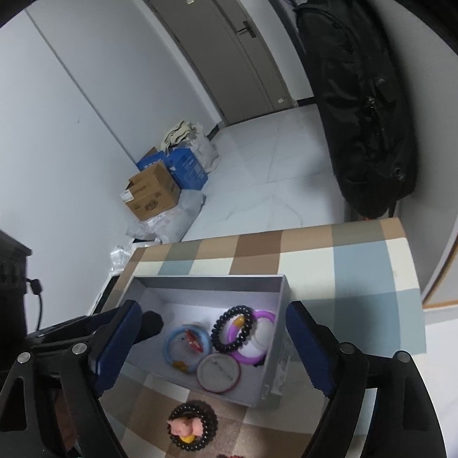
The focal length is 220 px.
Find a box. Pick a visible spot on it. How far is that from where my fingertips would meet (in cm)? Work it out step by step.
Where the fingertips would meet: pixel (216, 304), depth ≈ 12.9 cm
Box: pixel (152, 191), depth ≈ 108.0 cm
Ahead = object depth − fingertip depth = 108.0 − 12.9 = 95.1 cm
Right of the fingertips ≈ -32.7 cm
Down from the fingertips ≈ -31.3 cm
Total distance = √(ahead² + right² + down²) = √(95.1² + (-32.7)² + (-31.3)²) = 105.3 cm
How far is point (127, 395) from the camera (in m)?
0.199
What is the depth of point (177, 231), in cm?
109.1
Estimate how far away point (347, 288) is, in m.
0.176
